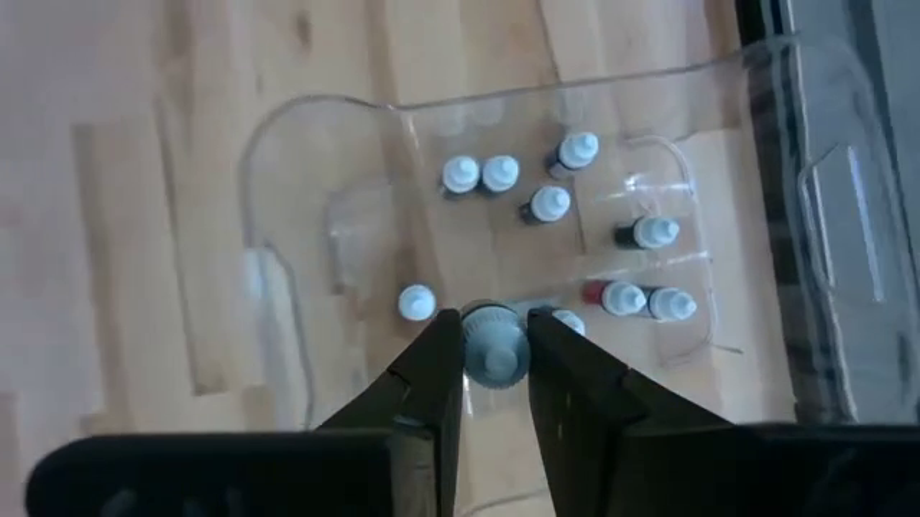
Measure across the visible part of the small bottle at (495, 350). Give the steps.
Physical span ≈ 1.8 cm
Edge pixels: (493, 303), (498, 387)
Span in the image = √((498 - 493)² + (387 - 303)²) = 84 px
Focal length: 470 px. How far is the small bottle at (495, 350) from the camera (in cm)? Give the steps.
Depth = focal length × physical span / span in the image = 470 × 1.8 / 84 = 10.1 cm
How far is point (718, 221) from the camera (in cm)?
29.9
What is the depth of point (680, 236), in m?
0.295
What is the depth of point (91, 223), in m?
0.249
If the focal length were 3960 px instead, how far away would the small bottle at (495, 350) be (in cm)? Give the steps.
Depth = focal length × physical span / span in the image = 3960 × 1.8 / 84 = 84.9 cm
